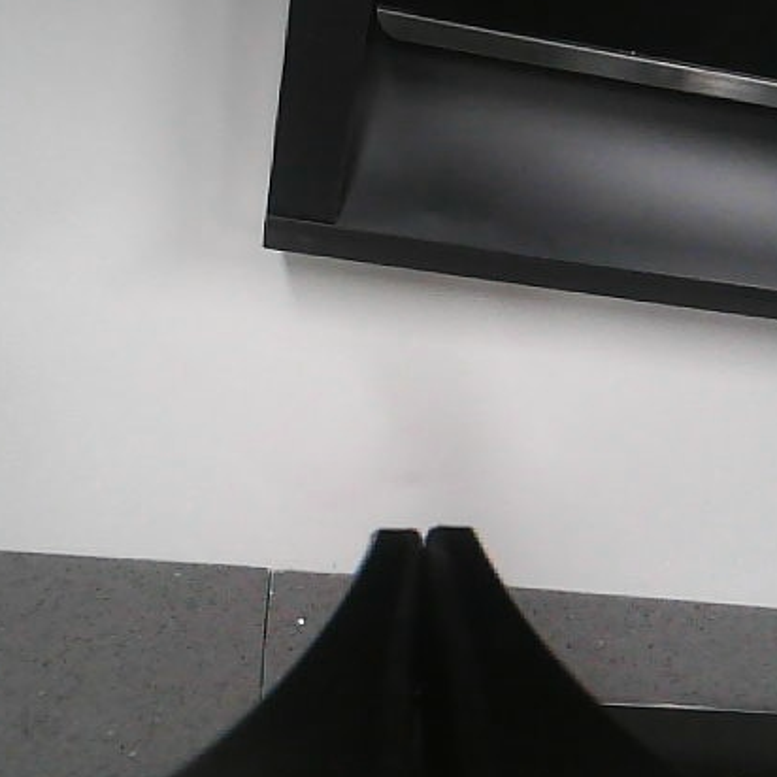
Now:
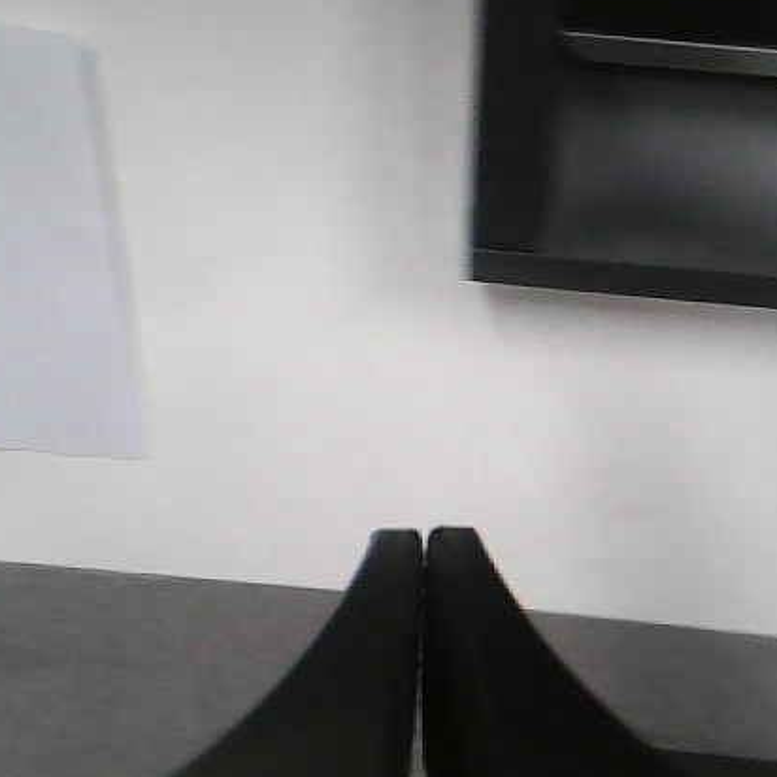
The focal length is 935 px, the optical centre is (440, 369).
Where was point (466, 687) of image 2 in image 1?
on the gripper
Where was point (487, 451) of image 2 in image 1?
[285, 420]
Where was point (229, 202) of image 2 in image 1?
[6, 145]
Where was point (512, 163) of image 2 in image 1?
[312, 129]
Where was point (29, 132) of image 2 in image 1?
out of view
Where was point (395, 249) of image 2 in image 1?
[192, 209]
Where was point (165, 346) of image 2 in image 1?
out of view
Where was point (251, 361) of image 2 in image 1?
[31, 318]
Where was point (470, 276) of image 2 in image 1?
[268, 243]
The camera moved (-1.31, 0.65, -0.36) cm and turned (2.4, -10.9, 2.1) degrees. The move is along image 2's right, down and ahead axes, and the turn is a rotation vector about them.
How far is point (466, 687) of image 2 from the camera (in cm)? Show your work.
Same point in image 1: it moves with the camera, so can't triangulate
Estimated depth ~ 8.1 cm
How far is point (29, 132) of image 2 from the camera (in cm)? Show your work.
Same point in image 1: out of view, so can't triangulate
Estimated depth ~ 52.0 cm
